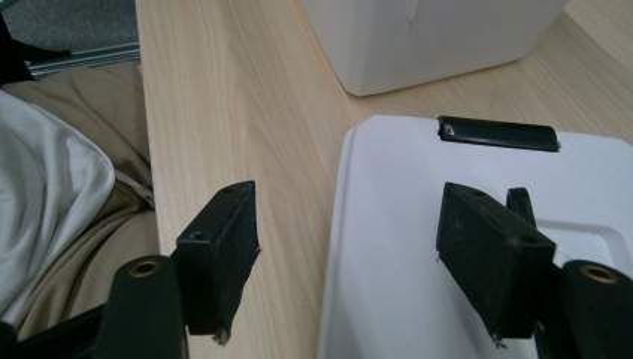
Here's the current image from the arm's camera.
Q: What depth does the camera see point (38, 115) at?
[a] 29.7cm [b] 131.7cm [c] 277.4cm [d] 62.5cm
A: [a] 29.7cm
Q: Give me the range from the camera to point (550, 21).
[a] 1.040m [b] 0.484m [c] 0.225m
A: [c] 0.225m
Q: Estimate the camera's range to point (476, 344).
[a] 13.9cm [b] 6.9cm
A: [a] 13.9cm
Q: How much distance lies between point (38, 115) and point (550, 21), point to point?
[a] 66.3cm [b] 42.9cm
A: [b] 42.9cm
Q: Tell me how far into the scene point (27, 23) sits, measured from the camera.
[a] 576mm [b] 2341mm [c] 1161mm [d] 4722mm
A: [c] 1161mm
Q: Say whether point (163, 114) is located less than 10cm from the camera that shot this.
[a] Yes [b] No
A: [b] No
